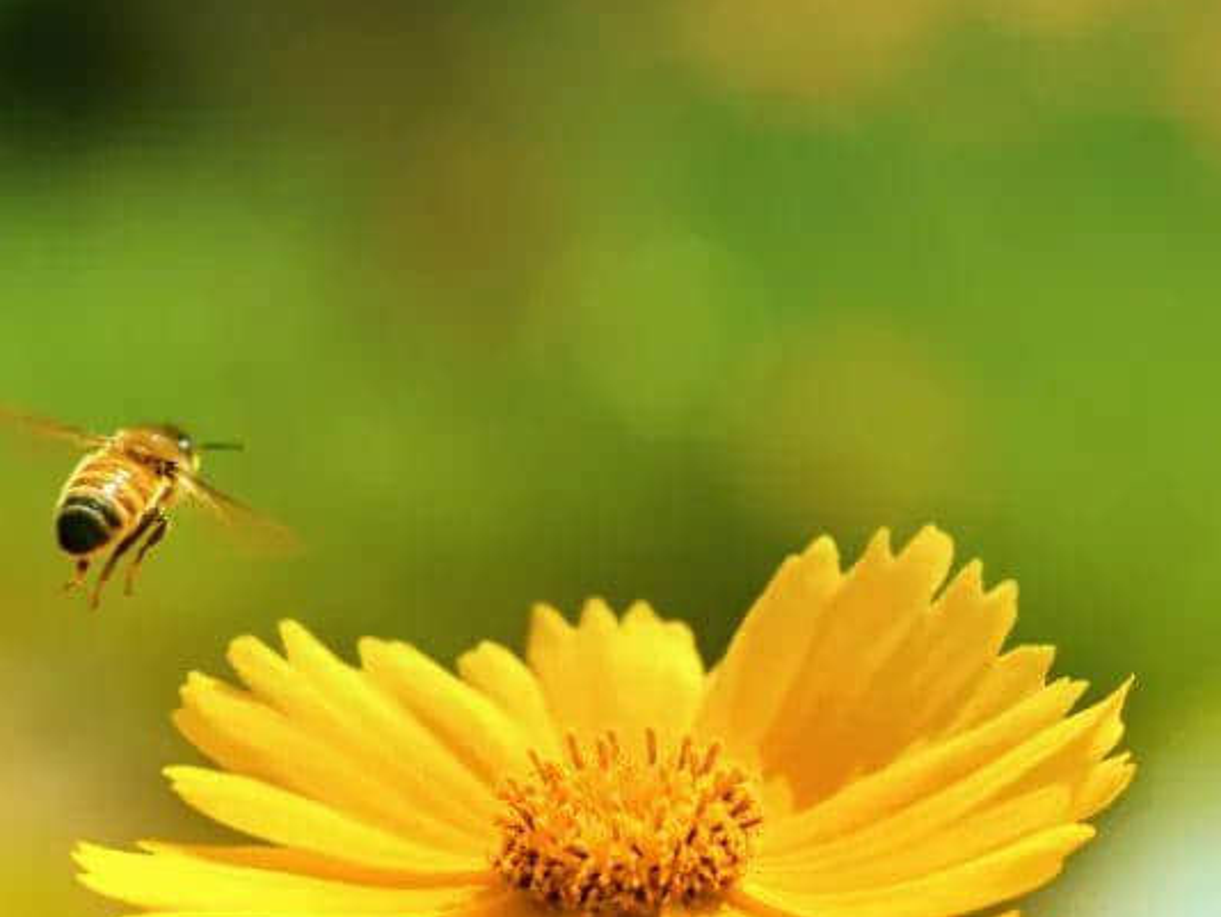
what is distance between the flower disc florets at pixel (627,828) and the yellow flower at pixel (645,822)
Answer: Approximately 0.001 metres.
